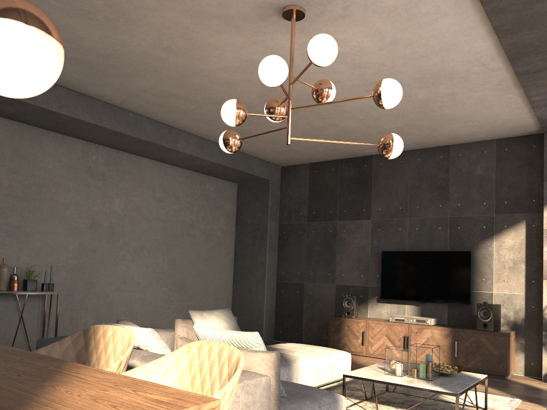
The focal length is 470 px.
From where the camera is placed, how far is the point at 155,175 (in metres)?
7.14

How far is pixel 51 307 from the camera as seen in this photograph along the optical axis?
5.69 m

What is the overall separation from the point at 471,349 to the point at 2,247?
18.5 ft

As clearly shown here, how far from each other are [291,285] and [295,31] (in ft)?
16.1

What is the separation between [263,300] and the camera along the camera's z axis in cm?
790

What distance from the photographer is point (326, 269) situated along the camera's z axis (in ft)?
25.0

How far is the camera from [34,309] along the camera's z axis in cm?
552

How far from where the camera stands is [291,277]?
26.3 ft

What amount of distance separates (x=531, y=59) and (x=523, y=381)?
3.59m

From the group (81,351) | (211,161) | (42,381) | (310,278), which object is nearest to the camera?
(42,381)

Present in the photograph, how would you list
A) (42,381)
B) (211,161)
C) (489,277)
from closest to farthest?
(42,381)
(489,277)
(211,161)

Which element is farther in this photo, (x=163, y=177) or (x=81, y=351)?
(x=163, y=177)

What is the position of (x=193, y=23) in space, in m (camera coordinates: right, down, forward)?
(-0.63, -1.42, 3.88)

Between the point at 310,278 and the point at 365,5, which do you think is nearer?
the point at 365,5

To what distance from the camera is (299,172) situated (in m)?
8.23

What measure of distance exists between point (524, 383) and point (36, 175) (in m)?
6.19

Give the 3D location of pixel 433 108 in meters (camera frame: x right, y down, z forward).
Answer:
(1.79, -1.07, 5.44)

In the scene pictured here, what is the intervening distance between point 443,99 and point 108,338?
170 inches

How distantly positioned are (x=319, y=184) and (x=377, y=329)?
2.65 meters

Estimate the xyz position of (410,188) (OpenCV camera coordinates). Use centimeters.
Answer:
(201, -24, 701)

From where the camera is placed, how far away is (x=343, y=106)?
5.49 meters

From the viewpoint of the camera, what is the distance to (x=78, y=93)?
17.7ft

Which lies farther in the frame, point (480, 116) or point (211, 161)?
point (211, 161)
